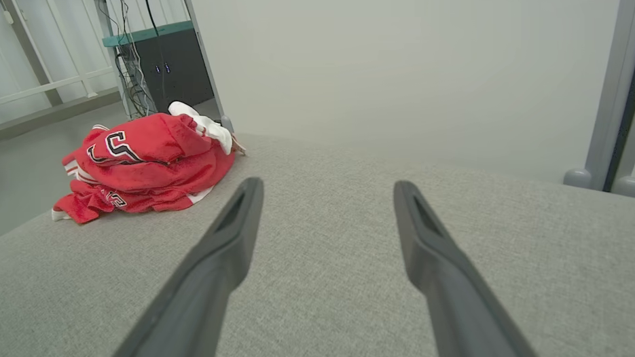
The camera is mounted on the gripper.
Of the spot at pixel (505, 218) and the spot at pixel (51, 5), the one in front from the camera's view is the spot at pixel (505, 218).
Checking the spot at pixel (583, 64) against the spot at pixel (219, 2), the one with less depth is the spot at pixel (583, 64).
The spot at pixel (384, 91) and the spot at pixel (274, 167) differ in depth, and the closer of them is the spot at pixel (274, 167).
The distance separating the spot at pixel (384, 91) and the spot at pixel (51, 5) is roughly 104.7 inches.
The spot at pixel (156, 280) has a depth from the camera of 10.9 inches.
